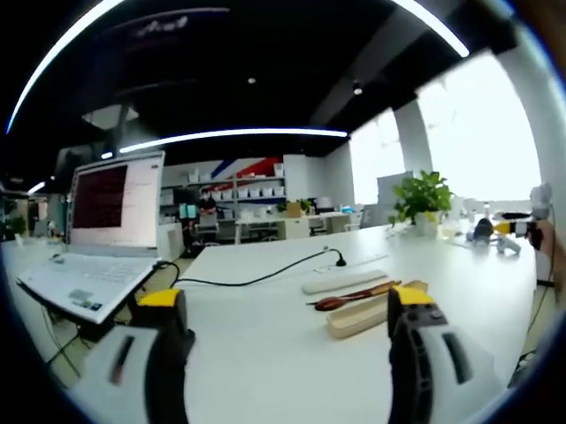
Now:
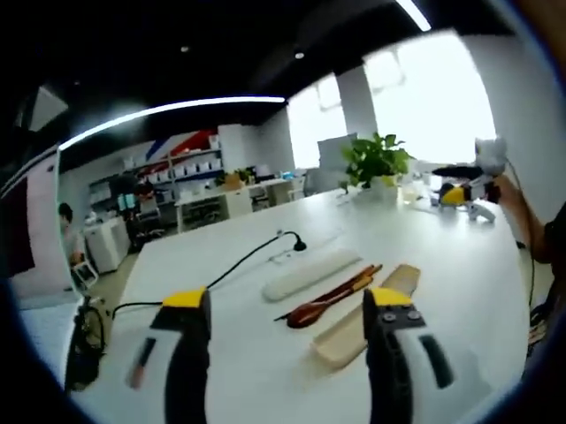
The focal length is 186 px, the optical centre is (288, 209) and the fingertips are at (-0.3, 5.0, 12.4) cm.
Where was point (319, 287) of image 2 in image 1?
[347, 290]
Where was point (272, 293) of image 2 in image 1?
[309, 289]
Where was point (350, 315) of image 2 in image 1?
[362, 305]
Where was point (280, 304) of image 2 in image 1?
[313, 296]
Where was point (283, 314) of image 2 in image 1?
[313, 302]
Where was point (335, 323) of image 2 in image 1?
[348, 307]
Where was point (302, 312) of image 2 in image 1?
[328, 301]
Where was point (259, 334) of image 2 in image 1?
[291, 312]
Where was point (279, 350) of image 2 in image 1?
[303, 322]
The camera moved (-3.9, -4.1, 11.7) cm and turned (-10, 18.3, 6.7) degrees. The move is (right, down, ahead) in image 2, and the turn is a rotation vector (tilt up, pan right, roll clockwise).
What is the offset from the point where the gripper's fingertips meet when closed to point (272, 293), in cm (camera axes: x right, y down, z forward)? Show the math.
Same point in image 1: (309, 289)
Lens distortion: small
Corrected for the turn = (309, 289) rotated by (10, -18.3, -6.7) degrees = (256, 254)
Disparity in y = 254 - 293 = -39 px
Pixels from centre = 254 - 209 = 45 px
Depth = (focal length * move down - pixels from centre * move ahead) / disparity = (186 * (-4.1) - 45 * 11.7) / (-39) = (-762.6 - 526.5) / (-39) = -1289.1 / (-39) = 33.1 cm
Right of the camera ~ -3.0 cm
Down from the camera ~ 16.2 cm
From the fingertips = (right, down, depth) - fingertips = (-3.0, 16.2, 33.1) - (-0.3, 5.0, 12.4) = (-2.7, 11.2, 20.7) cm
Between the fingers? no
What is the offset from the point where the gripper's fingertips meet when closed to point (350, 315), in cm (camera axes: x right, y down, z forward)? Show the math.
Same point in image 1: (362, 305)
Lens distortion: large, but it has little effect on this depth
Corrected for the turn = (362, 305) rotated by (10, -18.3, -6.7) degrees = (304, 257)
Disparity in y = 257 - 315 = -58 px
Pixels from centre = 257 - 209 = 48 px
Depth = (focal length * move down - pixels from centre * move ahead) / disparity = (186 * (-4.1) - 48 * 11.7) / (-58) = (-762.6 - 561.6) / (-58) = -1324.2 / (-58) = 22.8 cm
Right of the camera ~ 9.1 cm
Down from the camera ~ 15.5 cm
From the fingertips = (right, down, depth) - fingertips = (9.1, 15.5, 22.8) - (-0.3, 5.0, 12.4) = (9.4, 10.5, 10.4) cm
Between the fingers? no
